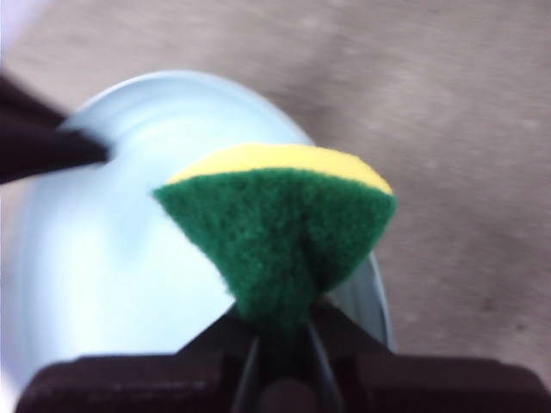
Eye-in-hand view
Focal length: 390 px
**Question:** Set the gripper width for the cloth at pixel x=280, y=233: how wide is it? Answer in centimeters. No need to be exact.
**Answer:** Around 5 cm, I'd say.

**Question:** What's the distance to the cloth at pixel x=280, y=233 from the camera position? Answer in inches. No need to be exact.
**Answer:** It's about 3 in away.

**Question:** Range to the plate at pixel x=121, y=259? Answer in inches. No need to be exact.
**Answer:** Its depth is about 9 in.

